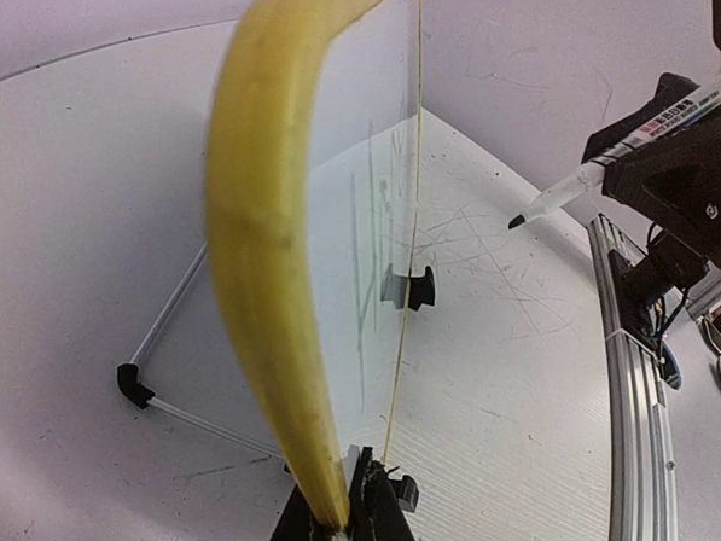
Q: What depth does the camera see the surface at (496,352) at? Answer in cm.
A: Roughly 34 cm from the viewpoint.
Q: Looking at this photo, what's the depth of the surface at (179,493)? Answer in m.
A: About 0.17 m.
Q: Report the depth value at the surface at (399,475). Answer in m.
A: The surface at (399,475) sits about 0.23 m away.
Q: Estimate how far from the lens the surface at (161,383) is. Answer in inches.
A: Estimated at 8 in.
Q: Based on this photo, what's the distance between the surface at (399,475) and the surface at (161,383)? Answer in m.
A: 0.15 m
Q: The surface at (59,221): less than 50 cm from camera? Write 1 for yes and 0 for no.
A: 1
